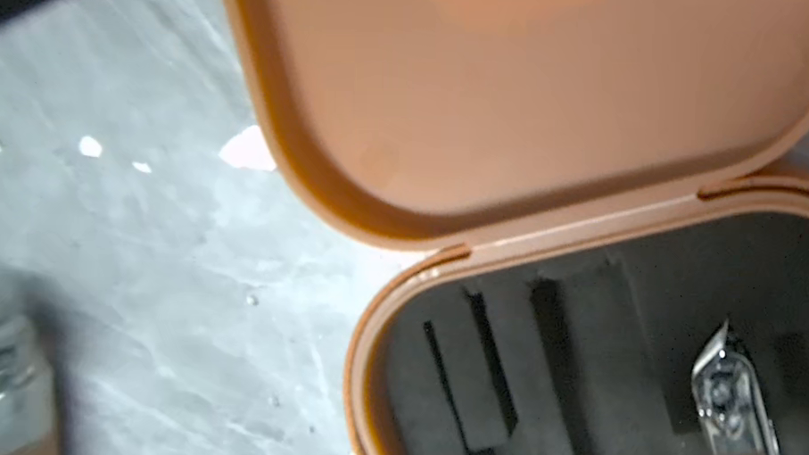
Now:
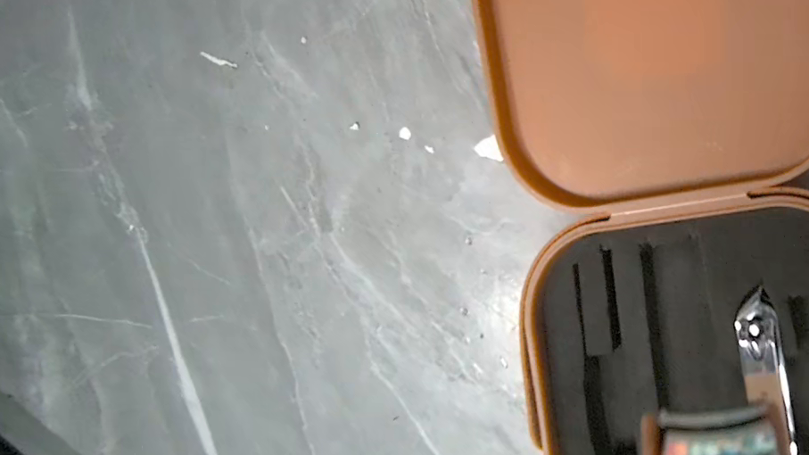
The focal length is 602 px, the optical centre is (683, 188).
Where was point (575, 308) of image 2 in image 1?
[439, 386]
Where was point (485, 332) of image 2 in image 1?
[316, 423]
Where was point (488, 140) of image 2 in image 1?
[241, 140]
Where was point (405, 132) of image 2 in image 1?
[90, 145]
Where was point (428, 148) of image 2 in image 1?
[140, 166]
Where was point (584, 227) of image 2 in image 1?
[431, 271]
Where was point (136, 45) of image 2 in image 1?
out of view
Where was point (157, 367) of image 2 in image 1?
out of view
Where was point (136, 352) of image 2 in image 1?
out of view
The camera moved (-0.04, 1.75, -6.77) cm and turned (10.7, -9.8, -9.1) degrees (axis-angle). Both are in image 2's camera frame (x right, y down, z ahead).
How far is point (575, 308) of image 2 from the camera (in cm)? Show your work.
In image 1: (439, 386)
Lens distortion: small, but non-square pixels can throw off triangulation
Estimated depth ≈ 17.9 cm
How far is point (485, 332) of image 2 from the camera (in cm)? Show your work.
In image 1: (316, 423)
Lens distortion: small, but non-square pixels can throw off triangulation
Estimated depth ≈ 20.5 cm
